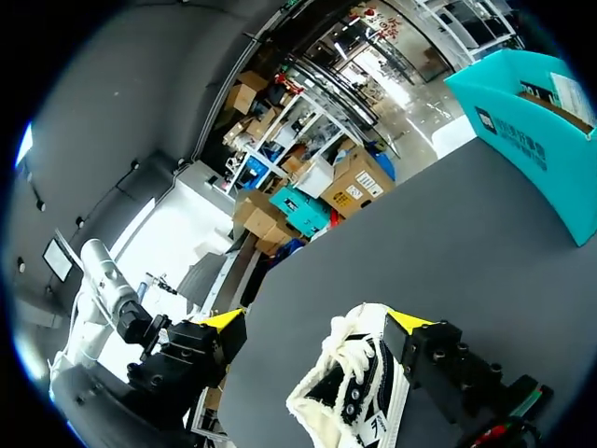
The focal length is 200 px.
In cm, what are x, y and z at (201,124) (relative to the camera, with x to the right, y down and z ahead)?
(-190.0, -195.0, 255.2)

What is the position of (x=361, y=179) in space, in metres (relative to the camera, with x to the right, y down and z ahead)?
(0.390, -0.462, 1.463)

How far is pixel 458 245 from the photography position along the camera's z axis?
22.6cm

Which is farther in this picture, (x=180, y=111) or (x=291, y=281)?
(x=180, y=111)

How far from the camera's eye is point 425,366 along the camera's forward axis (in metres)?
0.053

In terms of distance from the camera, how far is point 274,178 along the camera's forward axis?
116.52 inches

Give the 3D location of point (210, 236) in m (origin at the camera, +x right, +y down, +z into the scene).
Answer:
(-1.681, -0.030, 2.946)

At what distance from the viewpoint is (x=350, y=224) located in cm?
52.9

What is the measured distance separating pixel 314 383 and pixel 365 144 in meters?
2.483

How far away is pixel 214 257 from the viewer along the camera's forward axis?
290.2cm

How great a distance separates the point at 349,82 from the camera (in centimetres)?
377.5

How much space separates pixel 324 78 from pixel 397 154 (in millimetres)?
1287

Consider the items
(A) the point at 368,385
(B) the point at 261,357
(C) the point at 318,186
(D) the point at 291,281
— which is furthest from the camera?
(C) the point at 318,186

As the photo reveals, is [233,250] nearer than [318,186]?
No

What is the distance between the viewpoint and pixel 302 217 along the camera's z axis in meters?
1.767

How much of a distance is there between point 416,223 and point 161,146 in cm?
382.6

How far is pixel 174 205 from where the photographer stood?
287.4 centimetres

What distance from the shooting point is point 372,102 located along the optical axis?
13.214 ft

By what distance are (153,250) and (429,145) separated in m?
4.048

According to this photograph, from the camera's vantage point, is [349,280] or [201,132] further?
[201,132]

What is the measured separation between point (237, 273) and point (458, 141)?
2108 millimetres

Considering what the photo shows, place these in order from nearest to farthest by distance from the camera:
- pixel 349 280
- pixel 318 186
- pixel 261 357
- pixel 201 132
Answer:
pixel 349 280, pixel 261 357, pixel 318 186, pixel 201 132

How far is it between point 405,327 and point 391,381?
153 millimetres
